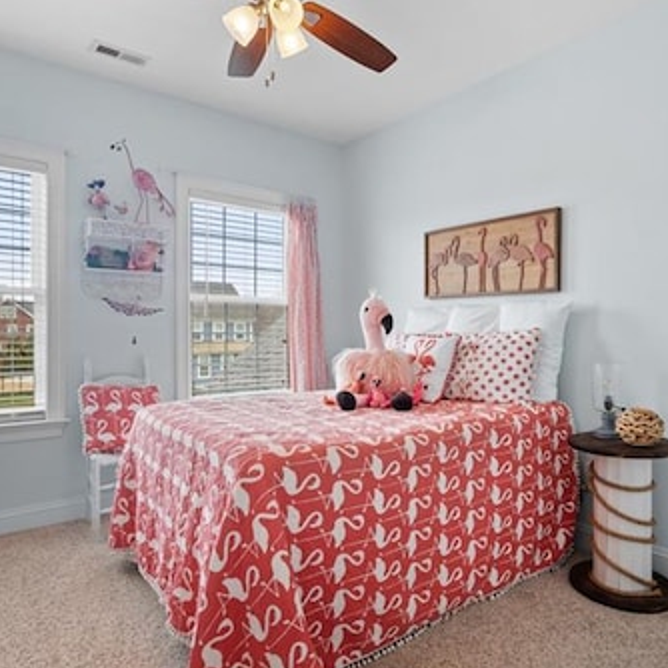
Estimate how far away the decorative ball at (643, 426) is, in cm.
219.3
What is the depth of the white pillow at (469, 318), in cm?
308.2
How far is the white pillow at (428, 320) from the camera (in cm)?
333.5
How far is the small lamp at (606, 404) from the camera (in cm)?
238.7
